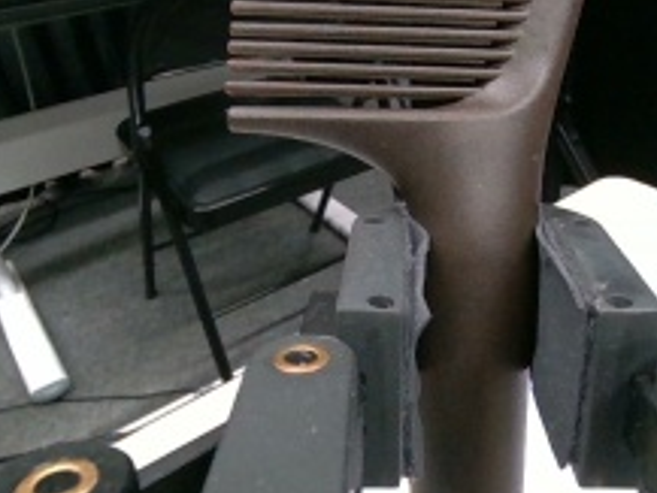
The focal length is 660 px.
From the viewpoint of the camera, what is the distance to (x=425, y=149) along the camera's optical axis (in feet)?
0.312

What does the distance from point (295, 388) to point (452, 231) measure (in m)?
0.039

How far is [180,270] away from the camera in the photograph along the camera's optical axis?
161.7cm

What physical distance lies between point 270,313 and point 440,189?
134.2 cm

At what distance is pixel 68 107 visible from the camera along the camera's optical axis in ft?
4.899

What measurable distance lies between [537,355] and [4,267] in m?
1.589

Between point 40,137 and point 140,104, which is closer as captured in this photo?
point 140,104

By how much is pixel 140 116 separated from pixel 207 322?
0.356m

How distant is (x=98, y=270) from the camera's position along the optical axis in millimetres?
1652

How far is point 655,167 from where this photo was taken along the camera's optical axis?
1.264 meters

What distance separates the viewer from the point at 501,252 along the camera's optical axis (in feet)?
0.314

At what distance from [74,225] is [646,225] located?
163.4 centimetres

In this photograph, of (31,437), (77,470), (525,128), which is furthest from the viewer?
(31,437)

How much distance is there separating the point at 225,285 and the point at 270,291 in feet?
0.345

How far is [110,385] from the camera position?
52.16 inches

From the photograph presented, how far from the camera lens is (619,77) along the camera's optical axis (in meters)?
1.294

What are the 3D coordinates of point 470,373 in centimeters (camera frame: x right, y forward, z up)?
(2.2, 9.9, -2.0)

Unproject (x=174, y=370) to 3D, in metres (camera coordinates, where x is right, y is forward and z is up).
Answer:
(-0.295, 1.340, -0.244)

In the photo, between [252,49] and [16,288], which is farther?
[16,288]

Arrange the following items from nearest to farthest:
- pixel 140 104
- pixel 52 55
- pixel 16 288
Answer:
pixel 140 104, pixel 16 288, pixel 52 55

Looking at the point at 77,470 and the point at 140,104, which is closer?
the point at 77,470

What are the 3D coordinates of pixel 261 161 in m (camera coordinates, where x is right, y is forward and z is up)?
(-0.103, 1.103, 0.137)

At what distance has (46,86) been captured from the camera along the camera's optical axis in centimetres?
170.2
